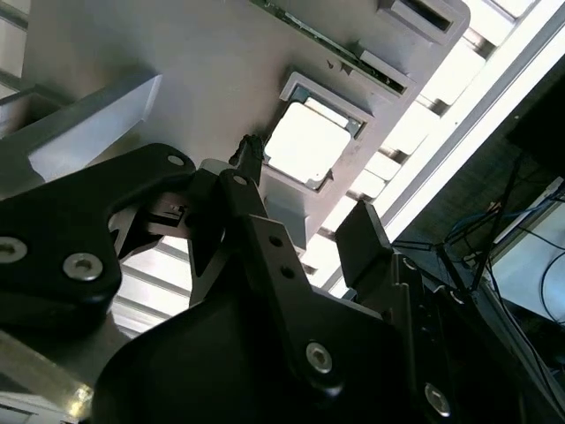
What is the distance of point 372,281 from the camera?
127 millimetres

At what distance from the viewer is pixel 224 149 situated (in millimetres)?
235

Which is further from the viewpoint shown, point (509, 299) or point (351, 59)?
point (509, 299)

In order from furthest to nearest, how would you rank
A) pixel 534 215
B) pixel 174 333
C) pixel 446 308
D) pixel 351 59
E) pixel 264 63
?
1. pixel 534 215
2. pixel 264 63
3. pixel 351 59
4. pixel 446 308
5. pixel 174 333

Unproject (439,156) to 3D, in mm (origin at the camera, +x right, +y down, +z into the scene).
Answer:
(109, -36, 241)

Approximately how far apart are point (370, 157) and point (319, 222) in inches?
2.44

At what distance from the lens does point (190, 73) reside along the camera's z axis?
0.688 feet

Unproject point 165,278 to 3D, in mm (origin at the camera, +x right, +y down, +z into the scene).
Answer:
(-102, 61, 308)

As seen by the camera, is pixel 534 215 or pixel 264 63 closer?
pixel 264 63

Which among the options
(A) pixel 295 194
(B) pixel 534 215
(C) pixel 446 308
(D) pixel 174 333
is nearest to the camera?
(D) pixel 174 333

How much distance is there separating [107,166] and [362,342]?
0.263ft

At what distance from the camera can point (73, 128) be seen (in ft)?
0.428

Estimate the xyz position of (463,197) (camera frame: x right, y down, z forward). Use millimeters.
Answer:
(637, -42, 1214)

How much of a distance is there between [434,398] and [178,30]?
0.688 feet

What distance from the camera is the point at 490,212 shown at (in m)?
1.089

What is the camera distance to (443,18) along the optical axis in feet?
0.566

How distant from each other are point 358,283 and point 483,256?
1.040 metres

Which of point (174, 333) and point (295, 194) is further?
point (295, 194)

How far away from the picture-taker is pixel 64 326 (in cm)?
6.3

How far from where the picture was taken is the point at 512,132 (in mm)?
1072

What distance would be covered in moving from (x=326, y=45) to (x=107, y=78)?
0.134 metres

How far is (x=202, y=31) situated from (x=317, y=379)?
0.196m

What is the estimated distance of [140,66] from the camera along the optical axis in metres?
0.208
